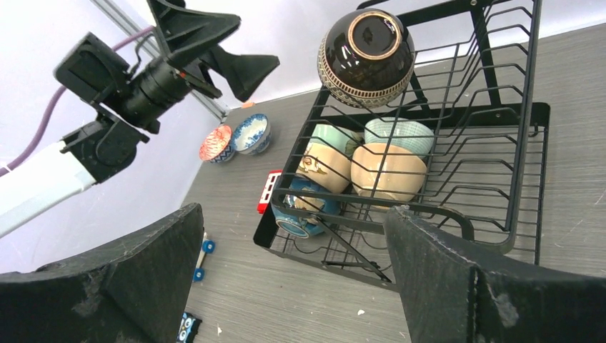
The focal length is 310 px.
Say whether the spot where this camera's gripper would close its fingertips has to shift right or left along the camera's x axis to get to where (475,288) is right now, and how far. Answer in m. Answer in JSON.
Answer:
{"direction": "right", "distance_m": 0.046}

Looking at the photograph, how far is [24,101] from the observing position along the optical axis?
667mm

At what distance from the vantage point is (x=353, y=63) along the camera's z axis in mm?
317

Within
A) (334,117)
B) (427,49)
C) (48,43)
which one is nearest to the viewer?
(334,117)

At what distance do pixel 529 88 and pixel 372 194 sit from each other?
0.23 meters

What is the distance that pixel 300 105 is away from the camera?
0.82m

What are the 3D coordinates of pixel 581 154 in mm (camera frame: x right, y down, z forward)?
(373, -28, 404)

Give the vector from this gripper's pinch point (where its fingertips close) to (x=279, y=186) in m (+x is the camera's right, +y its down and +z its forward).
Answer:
(-0.017, -0.007, 0.165)

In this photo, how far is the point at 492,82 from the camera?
39.9cm

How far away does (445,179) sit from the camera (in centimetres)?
48.5

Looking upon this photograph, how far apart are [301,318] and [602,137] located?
0.49 metres

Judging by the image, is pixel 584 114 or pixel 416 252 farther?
pixel 584 114

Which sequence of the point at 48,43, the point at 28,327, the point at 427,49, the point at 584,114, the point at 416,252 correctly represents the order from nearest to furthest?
the point at 28,327 < the point at 416,252 < the point at 584,114 < the point at 427,49 < the point at 48,43

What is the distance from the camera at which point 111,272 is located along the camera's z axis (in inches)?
3.02

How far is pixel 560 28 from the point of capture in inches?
20.67

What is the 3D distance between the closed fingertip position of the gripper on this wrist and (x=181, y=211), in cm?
5.0

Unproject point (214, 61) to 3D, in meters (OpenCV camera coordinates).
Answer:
(-0.117, -0.156, 0.422)

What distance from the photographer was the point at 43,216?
2.270 feet

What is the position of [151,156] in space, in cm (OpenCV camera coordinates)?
(-43.0, -5.5, 89.9)

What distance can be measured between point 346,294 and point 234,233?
31.0cm

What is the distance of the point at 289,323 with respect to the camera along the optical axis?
0.50m

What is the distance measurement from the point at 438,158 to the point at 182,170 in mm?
761

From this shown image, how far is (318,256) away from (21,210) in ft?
1.35

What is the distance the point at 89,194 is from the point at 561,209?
0.94m

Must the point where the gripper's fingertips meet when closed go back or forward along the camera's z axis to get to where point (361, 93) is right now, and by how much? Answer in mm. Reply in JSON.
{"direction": "forward", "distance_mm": 184}

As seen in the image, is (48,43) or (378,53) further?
(48,43)

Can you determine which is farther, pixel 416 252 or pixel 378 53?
pixel 378 53
